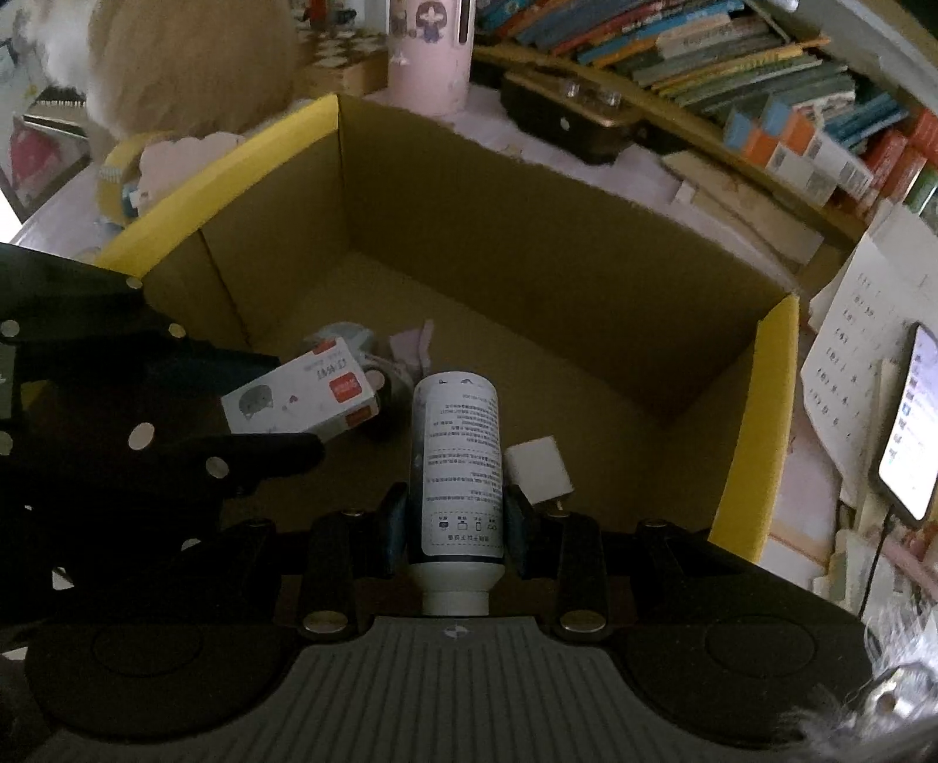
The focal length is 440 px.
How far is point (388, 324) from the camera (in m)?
0.258
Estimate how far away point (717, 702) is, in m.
0.036
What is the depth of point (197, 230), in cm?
16.1
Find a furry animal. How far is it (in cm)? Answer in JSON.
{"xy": [190, 67], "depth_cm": 27.7}
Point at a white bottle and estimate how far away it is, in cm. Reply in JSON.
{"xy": [454, 512], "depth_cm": 12.4}
